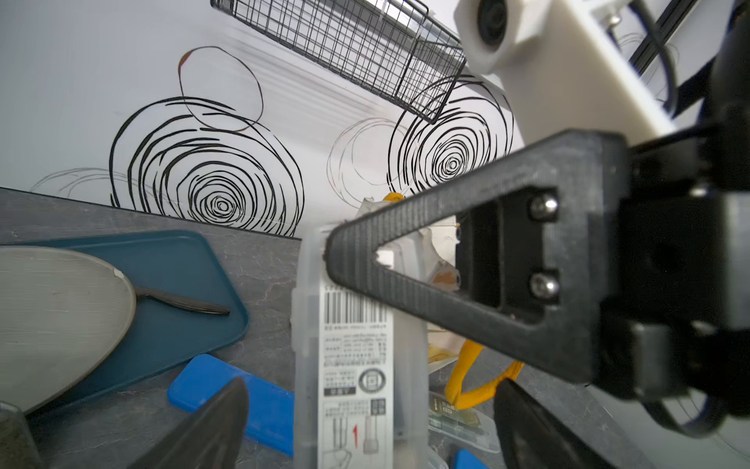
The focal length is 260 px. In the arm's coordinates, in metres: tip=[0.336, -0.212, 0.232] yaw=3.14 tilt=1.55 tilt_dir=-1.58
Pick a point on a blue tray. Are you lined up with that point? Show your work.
Blue tray: pixel (168, 261)
Where the gripper would land, going straight down: (373, 385)
Offset right in the picture ≈ -0.226 m
Offset up in the picture ≈ 0.257 m
Picture right, in the arm's axes = (cos(yaw), sin(yaw)) = (cos(3.14), sin(3.14)) = (-1.000, 0.002)
Picture up, in the arm's axes = (-sin(yaw), cos(yaw)) = (-0.002, -1.000)
Move = offset right × picture right + offset up × picture up = -0.226 × (-1.000, 0.002) + 0.257 × (-0.002, -1.000) = (0.225, -0.257) m
Goal = tip + move = (0.336, -0.212) + (0.225, -0.257) = (0.561, -0.469) m
Distance to move = √(0.225² + (-0.257)²) = 0.342 m
Lined up (within 0.02 m)? 0.342 ≥ 0.02, so no
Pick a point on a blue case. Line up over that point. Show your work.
Blue case: pixel (207, 373)
Where the gripper would land, going straight down: (373, 385)
Offset right in the picture ≈ -0.099 m
Offset up in the picture ≈ 0.118 m
Picture right, in the arm's axes = (cos(yaw), sin(yaw)) = (cos(3.14), sin(3.14)) = (-1.000, 0.002)
Picture up, in the arm's axes = (-sin(yaw), cos(yaw)) = (-0.002, -1.000)
Move = offset right × picture right + offset up × picture up = -0.099 × (-1.000, 0.002) + 0.118 × (-0.002, -1.000) = (0.099, -0.118) m
Goal = tip + move = (0.336, -0.212) + (0.099, -0.118) = (0.435, -0.330) m
Distance to move = √(0.099² + (-0.118)²) = 0.154 m
Already lined up (within 0.02 m)? 0.154 ≥ 0.02, so no
